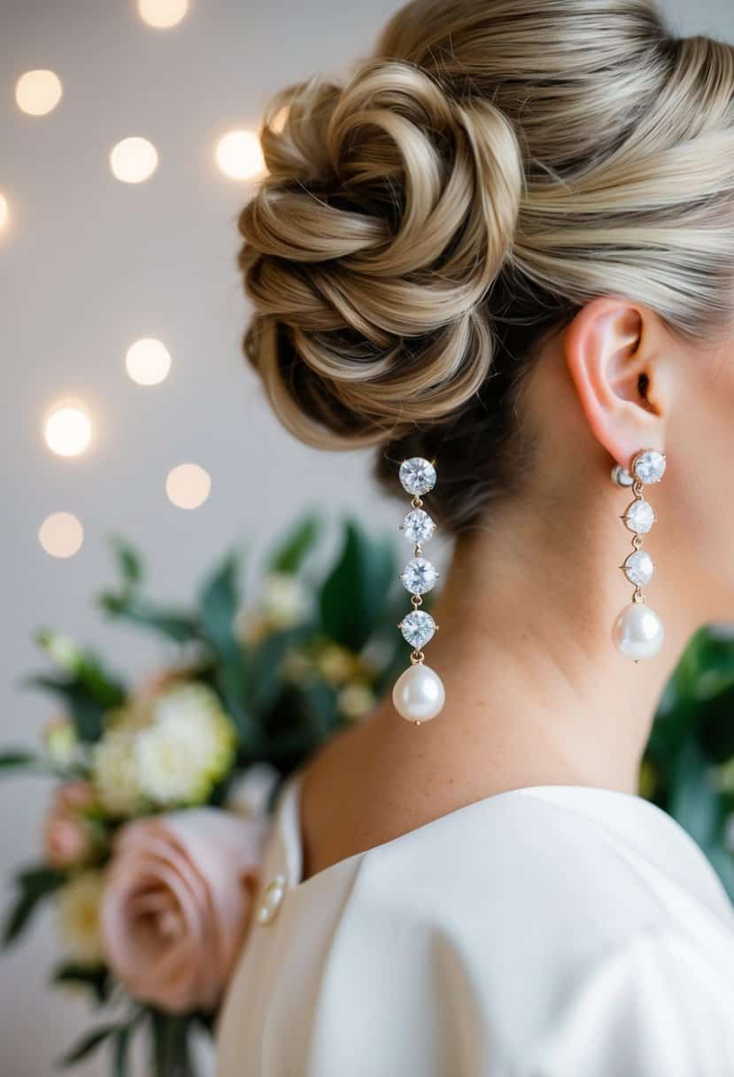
Query: 50 inches — is the twisted hair bun at pixel (x=378, y=253) closer than that to the camera? Return JSON.
Result: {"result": true}
Query: Find the depth of the cream carnation at pixel (x=184, y=747). Measure in inches. Return JSON.
Result: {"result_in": 25.7}
Query: Let me know the depth of the pink rose at pixel (x=181, y=905). Measure in inches. Return JSON.
Result: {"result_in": 24.3}
Query: Estimate how far from the lens point (x=302, y=29) is. Measure in inches. Return JSON.
Result: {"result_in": 33.4}
Query: is point (x=705, y=790) behind point (x=679, y=191) depth-wise
Return JSON.
Result: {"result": true}
